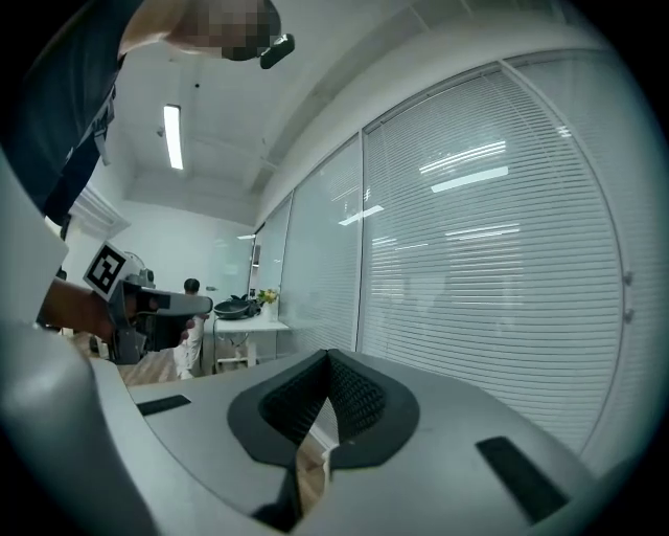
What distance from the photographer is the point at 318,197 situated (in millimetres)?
1112

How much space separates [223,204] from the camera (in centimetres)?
214.3

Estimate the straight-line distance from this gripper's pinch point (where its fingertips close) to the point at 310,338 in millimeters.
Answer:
954

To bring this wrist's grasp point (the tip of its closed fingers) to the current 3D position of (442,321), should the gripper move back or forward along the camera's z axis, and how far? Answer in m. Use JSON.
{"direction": "forward", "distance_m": 0.337}

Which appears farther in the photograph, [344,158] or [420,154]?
[344,158]

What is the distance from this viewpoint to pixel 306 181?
4.244 feet

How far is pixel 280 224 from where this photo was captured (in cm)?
155.7

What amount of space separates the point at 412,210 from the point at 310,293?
75.9 centimetres

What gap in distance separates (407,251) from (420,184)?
281 mm

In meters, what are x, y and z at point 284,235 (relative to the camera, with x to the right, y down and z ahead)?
(-0.478, -0.318, 1.431)

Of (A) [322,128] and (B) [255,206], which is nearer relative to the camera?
(A) [322,128]

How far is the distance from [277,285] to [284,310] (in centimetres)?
28.0

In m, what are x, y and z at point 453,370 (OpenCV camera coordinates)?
(0.377, 0.325, 0.387)

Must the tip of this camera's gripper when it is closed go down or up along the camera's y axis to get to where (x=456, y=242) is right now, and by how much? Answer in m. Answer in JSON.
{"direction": "up", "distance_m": 0.139}

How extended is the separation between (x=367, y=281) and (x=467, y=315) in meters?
0.419

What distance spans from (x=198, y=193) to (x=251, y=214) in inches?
39.17

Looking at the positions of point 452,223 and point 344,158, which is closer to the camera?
point 452,223

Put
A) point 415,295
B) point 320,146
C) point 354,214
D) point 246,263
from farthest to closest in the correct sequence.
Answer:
point 246,263
point 320,146
point 354,214
point 415,295

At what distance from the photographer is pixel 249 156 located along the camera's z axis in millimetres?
1838

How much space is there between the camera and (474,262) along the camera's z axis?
0.389 m

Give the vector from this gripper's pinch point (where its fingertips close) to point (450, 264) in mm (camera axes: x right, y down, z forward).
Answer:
(378, -68, 341)

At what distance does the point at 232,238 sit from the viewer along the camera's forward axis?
7.135 ft

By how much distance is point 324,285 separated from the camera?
92.9 centimetres

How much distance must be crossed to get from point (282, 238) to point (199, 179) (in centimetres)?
222.3

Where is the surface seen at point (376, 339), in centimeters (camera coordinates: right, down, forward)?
(17.5, 30.1, 62.8)

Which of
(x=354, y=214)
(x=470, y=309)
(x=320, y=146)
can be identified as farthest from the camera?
(x=320, y=146)

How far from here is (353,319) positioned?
73.0cm
